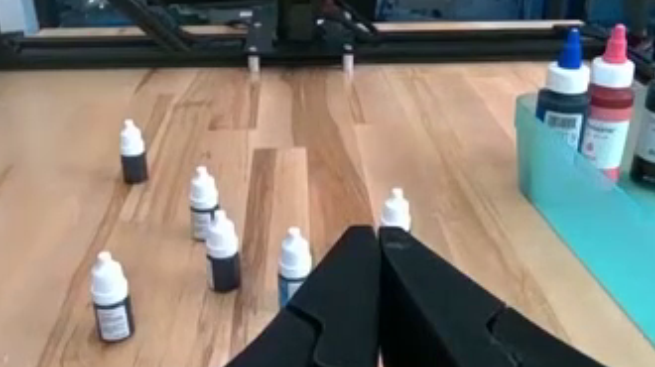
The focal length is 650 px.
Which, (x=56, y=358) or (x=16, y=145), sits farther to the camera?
(x=16, y=145)

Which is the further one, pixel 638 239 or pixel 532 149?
pixel 532 149

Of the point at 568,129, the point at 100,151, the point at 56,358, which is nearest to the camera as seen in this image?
the point at 56,358

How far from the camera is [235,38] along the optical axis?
781 millimetres

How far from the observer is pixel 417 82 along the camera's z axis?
2.271 feet

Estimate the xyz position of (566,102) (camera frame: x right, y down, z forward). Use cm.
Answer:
(15.9, -5.5, 42.8)

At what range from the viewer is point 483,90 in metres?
0.667

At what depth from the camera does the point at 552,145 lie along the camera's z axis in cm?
41.4

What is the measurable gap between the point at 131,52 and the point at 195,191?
40.1cm

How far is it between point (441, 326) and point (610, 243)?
325 millimetres

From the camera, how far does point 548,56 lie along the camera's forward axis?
0.767m

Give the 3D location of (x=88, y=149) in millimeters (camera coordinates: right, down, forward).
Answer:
(-204, -29, 542)

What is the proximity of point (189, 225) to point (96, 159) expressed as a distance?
0.460 feet

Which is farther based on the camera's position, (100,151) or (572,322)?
(100,151)

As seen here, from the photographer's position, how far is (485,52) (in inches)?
29.99

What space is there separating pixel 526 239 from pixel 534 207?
4.2 cm

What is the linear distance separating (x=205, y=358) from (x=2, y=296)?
13.3cm

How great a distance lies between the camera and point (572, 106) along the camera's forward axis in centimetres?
42.9

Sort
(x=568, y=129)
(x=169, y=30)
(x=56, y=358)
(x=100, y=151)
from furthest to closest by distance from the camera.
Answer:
(x=169, y=30), (x=100, y=151), (x=568, y=129), (x=56, y=358)

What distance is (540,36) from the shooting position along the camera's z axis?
0.801m

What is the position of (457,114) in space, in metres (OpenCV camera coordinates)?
(0.124, -0.067, 0.612)

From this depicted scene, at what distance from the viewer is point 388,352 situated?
0.090 m

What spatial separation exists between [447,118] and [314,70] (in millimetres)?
191
